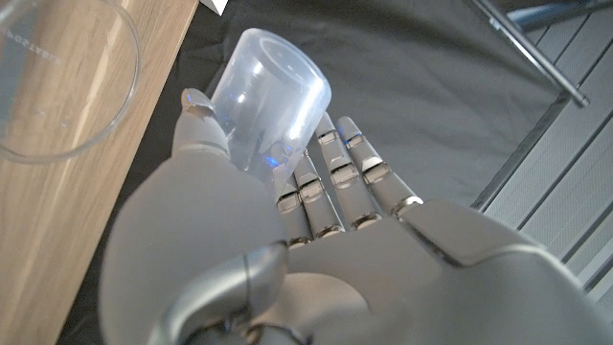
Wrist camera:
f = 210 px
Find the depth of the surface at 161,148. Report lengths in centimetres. About 47.6 centimetres.
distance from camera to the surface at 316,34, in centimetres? It's roughly 45.6 centimetres from the lens.
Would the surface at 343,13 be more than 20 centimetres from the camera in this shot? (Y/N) Y
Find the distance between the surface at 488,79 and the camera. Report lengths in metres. Depth: 0.515 metres.
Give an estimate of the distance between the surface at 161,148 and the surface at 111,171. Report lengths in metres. Estimated: 0.096 metres.
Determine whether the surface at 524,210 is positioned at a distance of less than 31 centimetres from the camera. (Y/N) N
